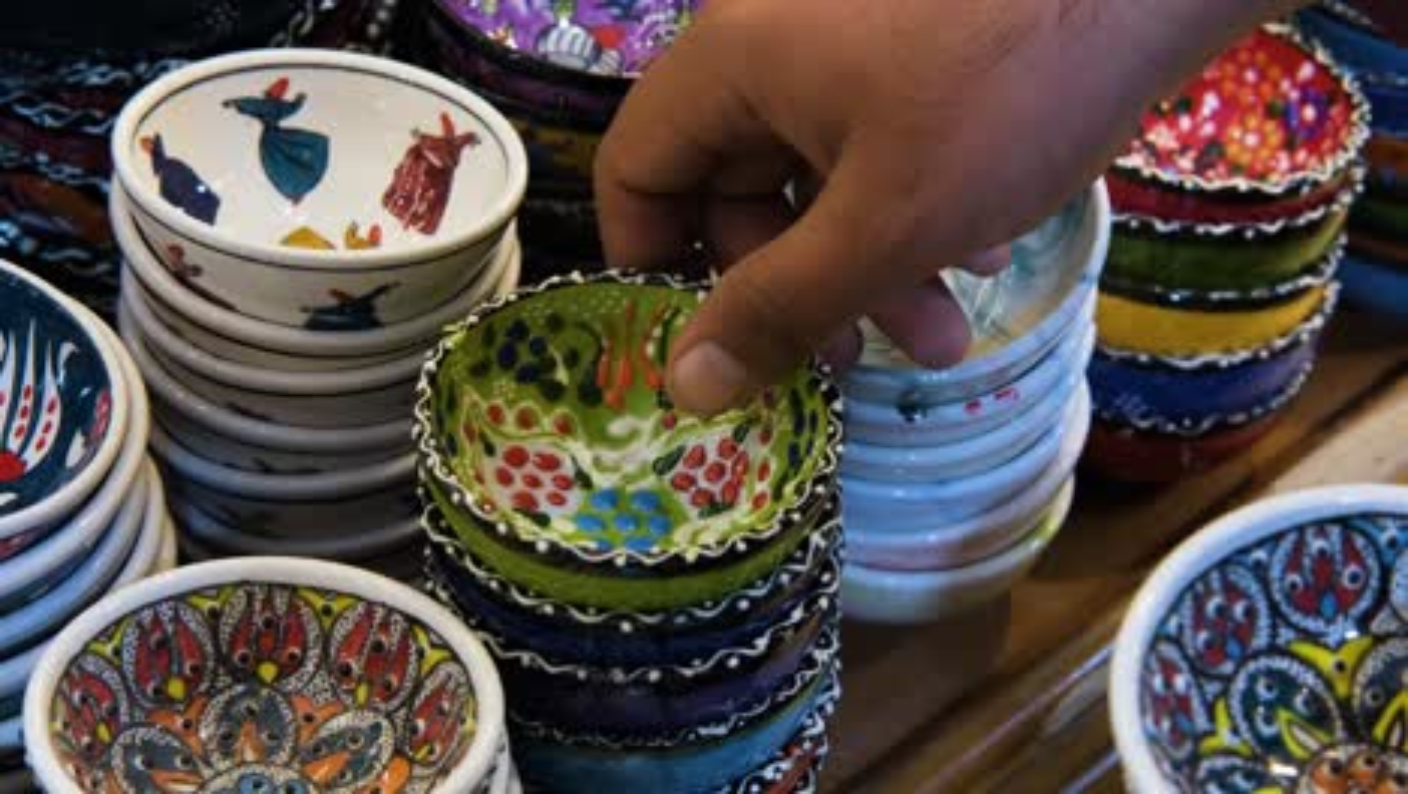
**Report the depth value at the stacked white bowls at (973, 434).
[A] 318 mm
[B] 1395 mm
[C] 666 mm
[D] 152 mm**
[C] 666 mm

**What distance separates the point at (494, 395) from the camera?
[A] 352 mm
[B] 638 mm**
[B] 638 mm

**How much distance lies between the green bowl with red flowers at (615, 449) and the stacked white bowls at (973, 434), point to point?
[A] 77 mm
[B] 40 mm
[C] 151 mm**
[A] 77 mm

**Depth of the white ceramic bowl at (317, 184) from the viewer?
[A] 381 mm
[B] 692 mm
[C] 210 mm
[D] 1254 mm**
[B] 692 mm

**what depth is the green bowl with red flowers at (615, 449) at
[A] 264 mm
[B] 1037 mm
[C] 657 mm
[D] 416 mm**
[C] 657 mm

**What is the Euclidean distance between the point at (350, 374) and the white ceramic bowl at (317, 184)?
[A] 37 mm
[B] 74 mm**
[B] 74 mm

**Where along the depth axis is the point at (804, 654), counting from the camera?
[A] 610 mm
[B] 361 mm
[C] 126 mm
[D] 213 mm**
[A] 610 mm

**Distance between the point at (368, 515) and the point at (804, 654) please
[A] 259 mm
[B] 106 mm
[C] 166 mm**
[B] 106 mm

